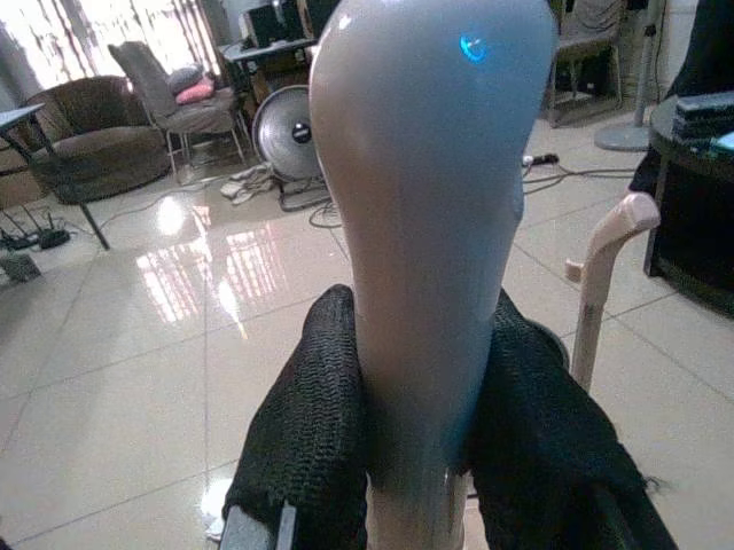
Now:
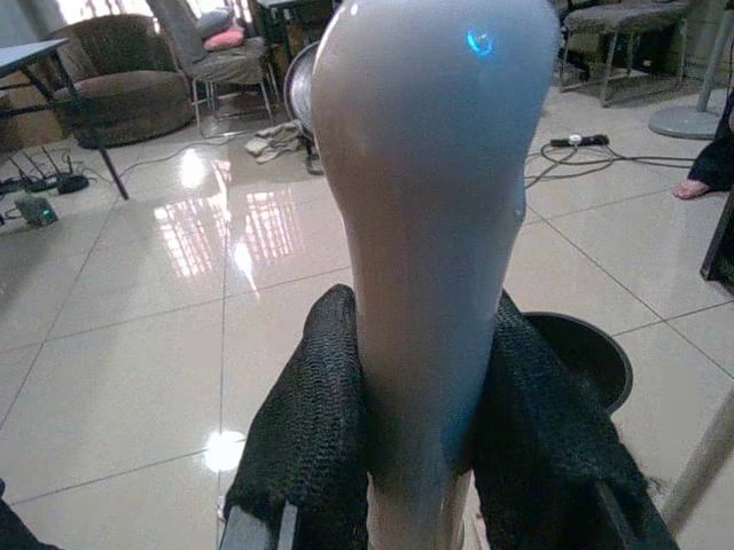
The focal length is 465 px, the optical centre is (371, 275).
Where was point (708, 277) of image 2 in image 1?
[650, 274]
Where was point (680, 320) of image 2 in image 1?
[628, 315]
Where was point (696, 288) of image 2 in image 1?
[641, 284]
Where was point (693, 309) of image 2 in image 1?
[639, 305]
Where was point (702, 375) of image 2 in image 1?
[648, 363]
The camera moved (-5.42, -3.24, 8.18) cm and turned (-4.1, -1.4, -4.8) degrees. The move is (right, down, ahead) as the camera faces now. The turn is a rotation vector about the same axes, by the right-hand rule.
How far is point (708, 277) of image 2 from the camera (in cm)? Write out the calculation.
In image 1: (650, 274)
Lens distortion: small
Without the rotation = (650, 274) rotated by (4.1, 1.4, 4.8) degrees = (666, 265)
Parallax in x = 666 - 708 = -42 px
Pixels from centre = 666 - 371 = 295 px
Depth = (focal length * move right - pixels from centre * move ahead) / parallax = (465 * (-5.42) - 295 * 8.18) / (-42) = (-2520.3 - 2413.1) / (-42) = -4933.4 / (-42) = 117.5 cm
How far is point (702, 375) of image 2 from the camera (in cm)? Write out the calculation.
In image 1: (648, 363)
Lens distortion: small
Without the rotation = (648, 363) rotated by (4.1, 1.4, 4.8) degrees = (653, 353)
Parallax in x = 653 - 702 = -49 px
Pixels from centre = 653 - 371 = 282 px
Depth = (focal length * move right - pixels from centre * move ahead) / parallax = (465 * (-5.42) - 282 * 8.18) / (-49) = (-2520.3 - 2306.76) / (-49) = -4827.06 / (-49) = 98.5 cm
